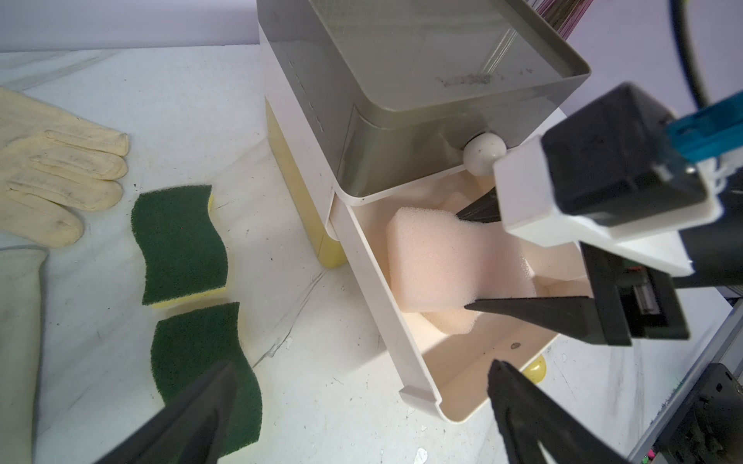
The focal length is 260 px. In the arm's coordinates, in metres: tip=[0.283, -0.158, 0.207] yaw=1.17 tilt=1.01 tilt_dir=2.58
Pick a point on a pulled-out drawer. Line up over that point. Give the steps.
Pulled-out drawer: at (402, 353)
Going straight down, the gripper lands at: (318, 383)
Error right in the image ≈ 0.048 m
Error up in the image ≈ 0.016 m
Image right, in the arm's axes = (cos(yaw), sin(yaw)) = (cos(1.17), sin(1.17)) = (0.390, 0.921)
Image up, in the arm's axes = (-sin(yaw), cos(yaw)) = (-0.921, 0.390)
Move = error right · image right + error up · image up = 0.048 · (0.390, 0.921) + 0.016 · (-0.921, 0.390) = (0.004, 0.050) m
Goal = tip + move = (0.283, -0.158) + (0.004, 0.050) = (0.287, -0.108) m
Distance to move = √(0.004² + 0.050²) = 0.050 m
Lined up to begin with (within 0.02 m)? 0.050 ≥ 0.02, so no
